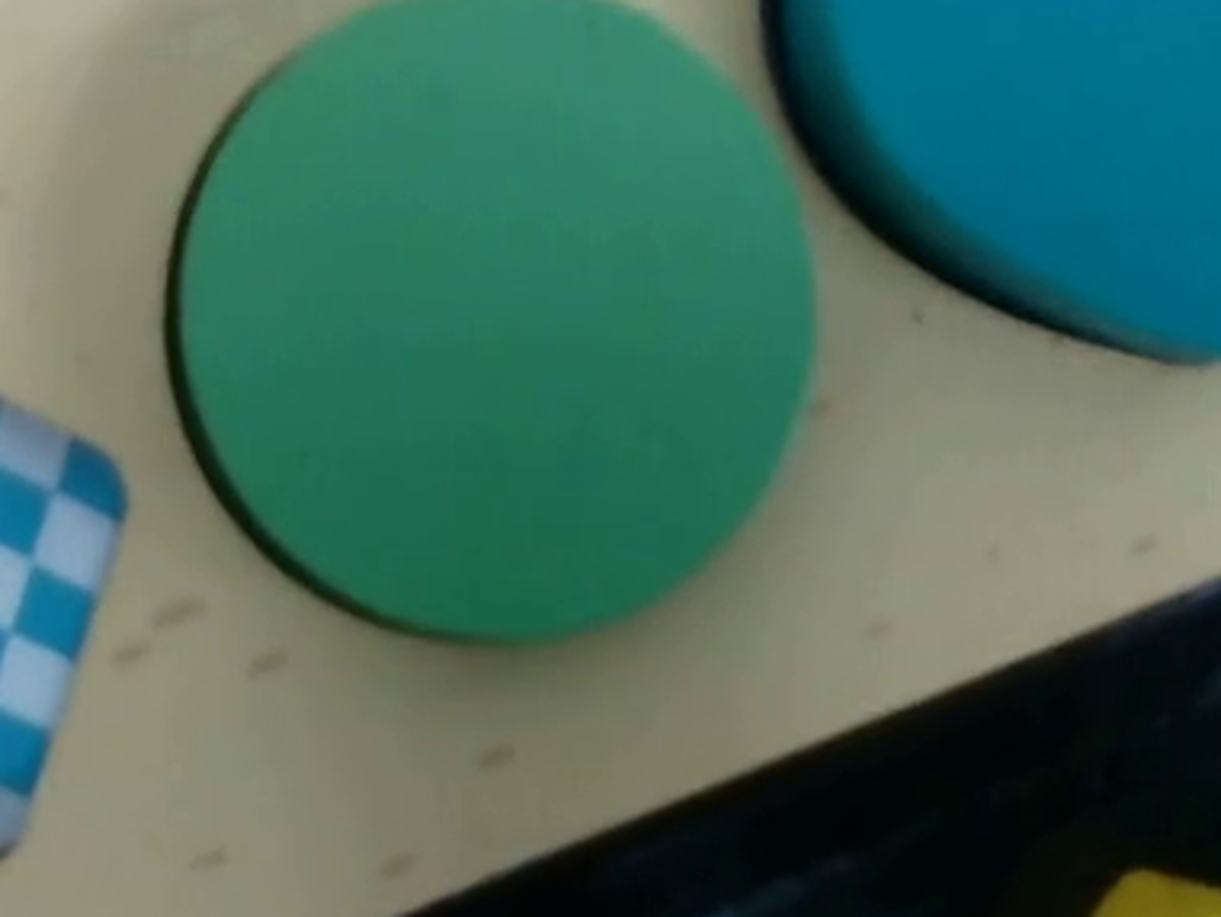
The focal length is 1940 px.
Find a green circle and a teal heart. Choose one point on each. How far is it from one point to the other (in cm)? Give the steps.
Green circle: pixel (495, 277), depth ≈ 10.1 cm
Teal heart: pixel (1136, 149), depth ≈ 10.5 cm
Gap across the image ≈ 3.5 cm
Depth gap = 10.5 - 10.1 = 0.4 cm
Straight-line distance = √(gap across the image² + depth gap²) = √(3.5² + 0.4²) = 3.5 cm
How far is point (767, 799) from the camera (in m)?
0.122
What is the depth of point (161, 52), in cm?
10.3
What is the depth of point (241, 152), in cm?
9.8
